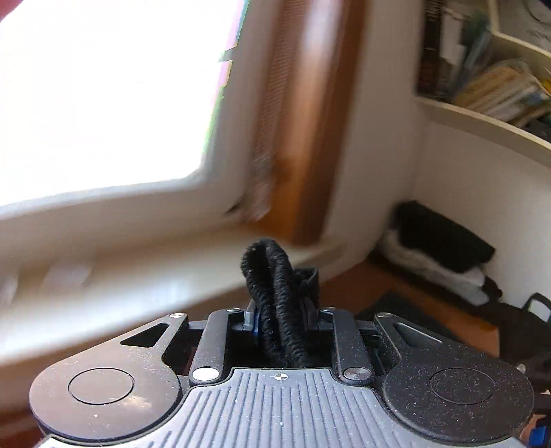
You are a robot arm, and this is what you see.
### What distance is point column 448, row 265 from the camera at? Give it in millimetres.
Approximately 563 millimetres.

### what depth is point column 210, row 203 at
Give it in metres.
Approximately 0.37 metres.

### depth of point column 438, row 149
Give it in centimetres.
Approximately 71 centimetres.

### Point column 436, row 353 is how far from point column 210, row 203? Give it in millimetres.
Approximately 349 millimetres.

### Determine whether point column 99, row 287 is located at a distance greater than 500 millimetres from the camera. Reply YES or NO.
NO.

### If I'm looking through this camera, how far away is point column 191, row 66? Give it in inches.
Approximately 11 inches.

